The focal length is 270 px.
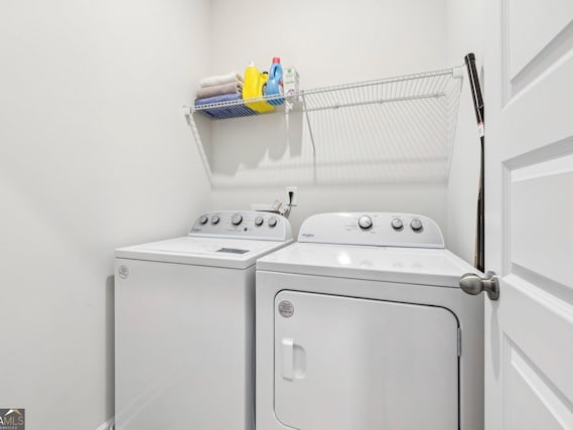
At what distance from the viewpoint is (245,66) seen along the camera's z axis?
6.59 ft

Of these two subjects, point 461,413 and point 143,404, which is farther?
point 143,404

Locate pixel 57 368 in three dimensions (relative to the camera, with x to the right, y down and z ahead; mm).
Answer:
(-937, 627, 1097)

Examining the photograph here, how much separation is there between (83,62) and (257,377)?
4.95 feet

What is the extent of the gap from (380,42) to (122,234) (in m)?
1.86

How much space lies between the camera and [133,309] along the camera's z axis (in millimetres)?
1211

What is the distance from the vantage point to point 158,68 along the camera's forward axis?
1.59 m

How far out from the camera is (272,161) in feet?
6.38

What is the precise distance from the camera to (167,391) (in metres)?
1.16

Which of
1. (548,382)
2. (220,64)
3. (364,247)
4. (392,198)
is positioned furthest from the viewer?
(220,64)

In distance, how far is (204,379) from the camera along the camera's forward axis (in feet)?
3.54

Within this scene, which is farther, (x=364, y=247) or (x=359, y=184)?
(x=359, y=184)

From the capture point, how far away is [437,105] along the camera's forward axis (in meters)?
1.60

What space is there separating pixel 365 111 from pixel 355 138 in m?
0.17

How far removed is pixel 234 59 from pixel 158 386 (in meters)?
2.10

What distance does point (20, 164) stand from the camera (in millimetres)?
974

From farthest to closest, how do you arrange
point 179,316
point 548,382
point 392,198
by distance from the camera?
point 392,198, point 179,316, point 548,382

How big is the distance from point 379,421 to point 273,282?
555mm

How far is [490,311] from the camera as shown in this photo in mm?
707

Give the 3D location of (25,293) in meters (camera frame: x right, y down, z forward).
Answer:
(-0.97, 0.29, 0.99)

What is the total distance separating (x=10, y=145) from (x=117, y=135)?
0.44 metres

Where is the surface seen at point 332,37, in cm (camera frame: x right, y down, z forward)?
(30, -116, 178)

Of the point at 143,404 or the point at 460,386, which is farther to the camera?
the point at 143,404
